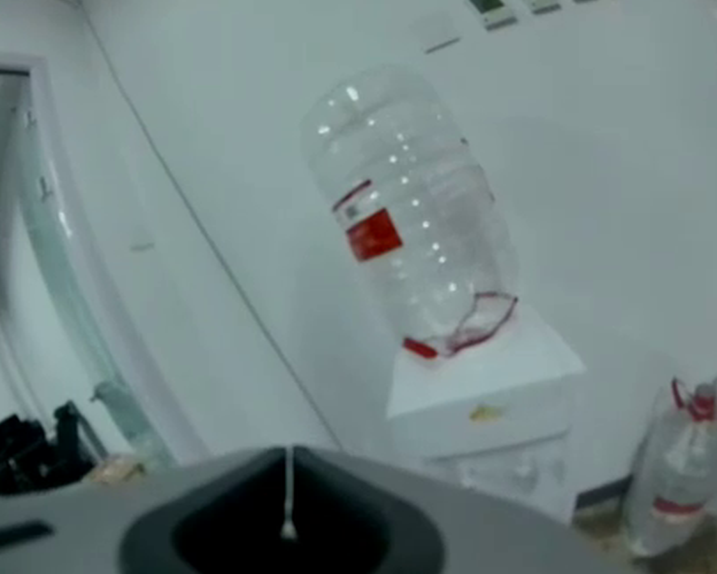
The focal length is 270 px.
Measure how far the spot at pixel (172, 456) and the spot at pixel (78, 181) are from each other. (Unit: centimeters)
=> Straight line: 92.0 centimeters.
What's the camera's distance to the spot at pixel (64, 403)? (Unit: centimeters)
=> 137.9 centimeters or so.
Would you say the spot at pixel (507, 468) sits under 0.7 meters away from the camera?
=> yes
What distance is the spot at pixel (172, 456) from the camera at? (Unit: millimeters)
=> It's roughly 557 millimeters from the lens.
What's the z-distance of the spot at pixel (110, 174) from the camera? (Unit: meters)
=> The spot at pixel (110, 174) sits about 0.642 meters away.
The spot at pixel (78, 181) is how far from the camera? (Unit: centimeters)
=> Approximately 52.4 centimeters.
